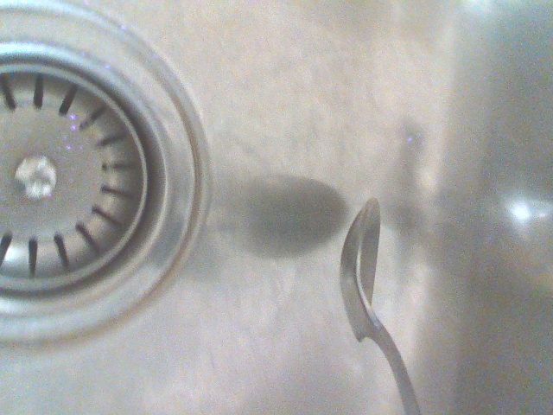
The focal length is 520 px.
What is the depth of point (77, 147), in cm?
20.7
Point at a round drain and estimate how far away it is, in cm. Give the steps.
Location: (78, 185)
Edge pixels: (103, 19), (103, 323)
Apparent size = 323 − 19 = 304 px
Physical size ≈ 11.2 cm
Depth = focal length × physical size / apparent size = 520 × 11.2 / 304 = 19.2 cm
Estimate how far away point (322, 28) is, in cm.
21.7
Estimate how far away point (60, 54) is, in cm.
18.8
